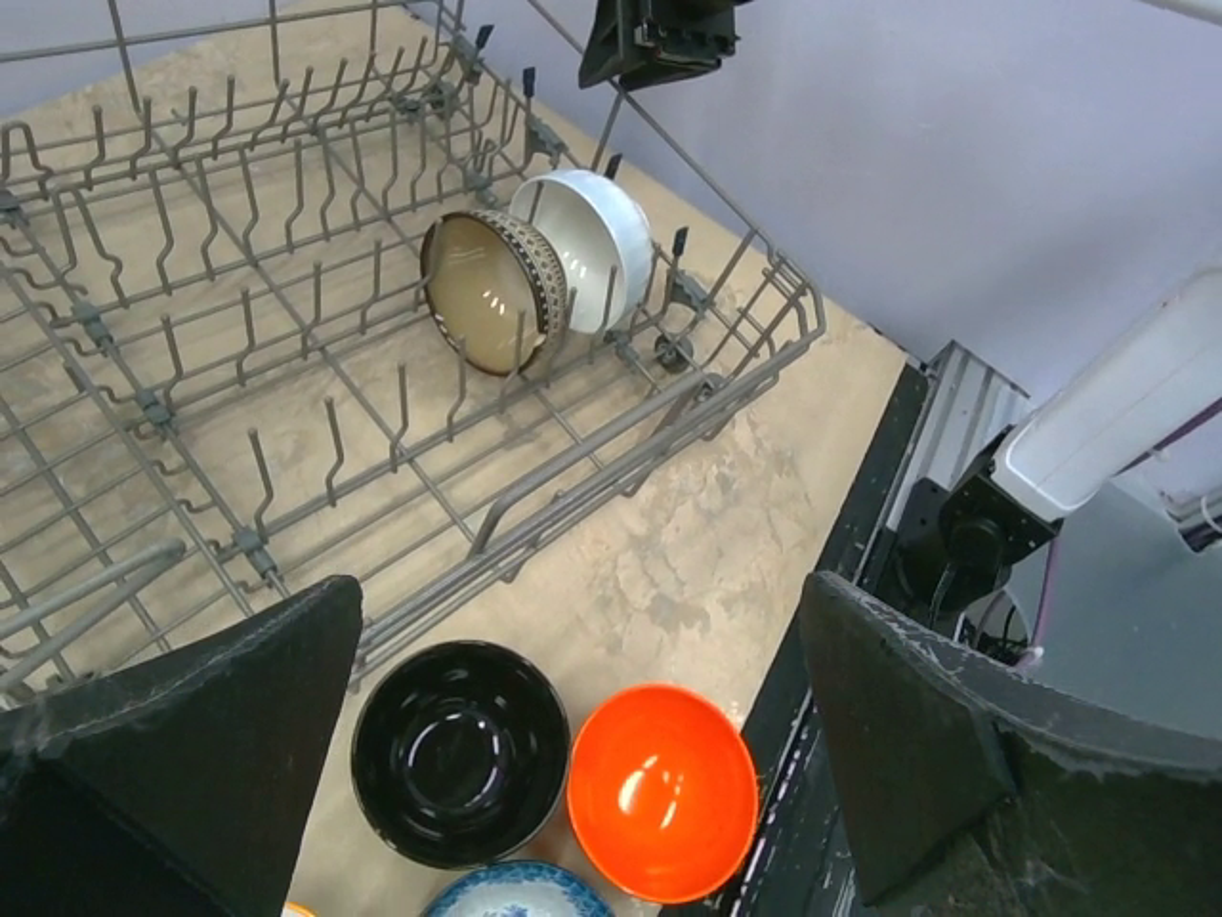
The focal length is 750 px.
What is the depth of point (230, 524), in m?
0.46
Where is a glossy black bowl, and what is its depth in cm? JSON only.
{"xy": [461, 746], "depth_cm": 42.4}
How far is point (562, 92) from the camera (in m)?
0.80
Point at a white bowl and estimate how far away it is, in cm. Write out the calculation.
Pixel: (596, 228)
Endpoints: (555, 172), (629, 312)
Apparent span = sqrt((629 - 555)**2 + (312 - 172)**2) = 158 px
Real span ~ 10.6 cm
Depth = focal length * real span / apparent span = 750 * 10.6 / 158 = 50.3 cm
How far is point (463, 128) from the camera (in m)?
0.70
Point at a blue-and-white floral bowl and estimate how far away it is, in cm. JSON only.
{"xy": [506, 889], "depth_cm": 37.7}
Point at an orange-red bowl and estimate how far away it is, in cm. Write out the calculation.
Pixel: (663, 797)
Endpoints: (568, 793), (757, 793)
Apparent span = 757 - 568 = 189 px
Real span ~ 11.0 cm
Depth = focal length * real span / apparent span = 750 * 11.0 / 189 = 43.7 cm
